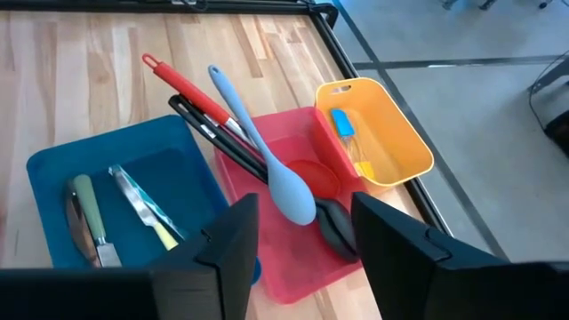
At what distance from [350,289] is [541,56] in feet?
12.21

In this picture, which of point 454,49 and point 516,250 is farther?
point 454,49

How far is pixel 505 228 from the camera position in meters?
1.69

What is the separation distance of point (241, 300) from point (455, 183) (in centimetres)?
200.6

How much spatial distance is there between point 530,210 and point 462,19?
6.832 feet

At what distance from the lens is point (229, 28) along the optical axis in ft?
2.07

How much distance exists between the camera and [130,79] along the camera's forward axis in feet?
1.64

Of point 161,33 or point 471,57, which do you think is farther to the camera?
point 471,57

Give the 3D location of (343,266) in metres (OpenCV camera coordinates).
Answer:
(0.086, 0.155, 0.415)

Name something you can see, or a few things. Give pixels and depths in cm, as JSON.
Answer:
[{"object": "knife", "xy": [89, 218], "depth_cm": 36.4}, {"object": "red spatula", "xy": [192, 89], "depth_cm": 37.8}, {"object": "grey spoon", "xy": [266, 152], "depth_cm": 40.3}]

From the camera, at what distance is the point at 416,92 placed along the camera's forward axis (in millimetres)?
2132

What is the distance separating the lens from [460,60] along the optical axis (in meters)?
2.50

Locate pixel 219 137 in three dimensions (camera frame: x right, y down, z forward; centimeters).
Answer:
(-8.7, -2.8, 39.3)

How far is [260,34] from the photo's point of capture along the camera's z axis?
648 millimetres

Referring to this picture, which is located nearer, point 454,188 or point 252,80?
point 252,80

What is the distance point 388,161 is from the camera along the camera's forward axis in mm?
533

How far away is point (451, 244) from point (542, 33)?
14.416ft

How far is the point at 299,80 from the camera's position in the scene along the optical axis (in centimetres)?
59.9
